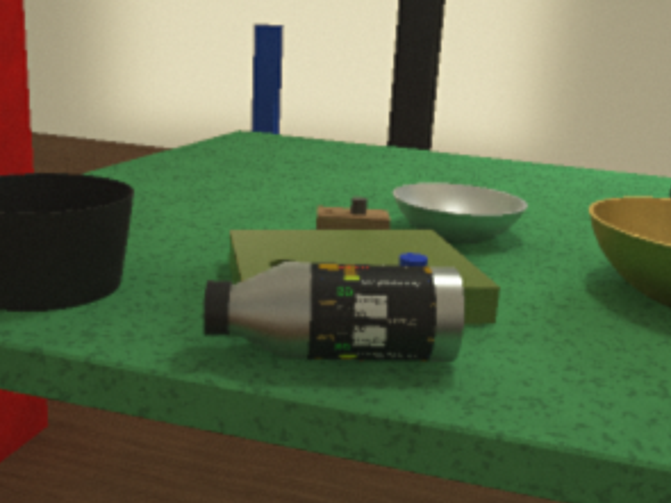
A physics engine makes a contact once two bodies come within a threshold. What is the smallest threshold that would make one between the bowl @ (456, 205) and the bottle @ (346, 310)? 181 millimeters
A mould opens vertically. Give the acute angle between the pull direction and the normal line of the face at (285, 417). 90 degrees
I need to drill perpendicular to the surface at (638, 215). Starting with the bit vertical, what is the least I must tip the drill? 66 degrees
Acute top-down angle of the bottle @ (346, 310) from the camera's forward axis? 86 degrees
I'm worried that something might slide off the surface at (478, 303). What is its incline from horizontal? 90 degrees
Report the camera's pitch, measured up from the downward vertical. 73 degrees
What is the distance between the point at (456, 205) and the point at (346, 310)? 359 millimeters
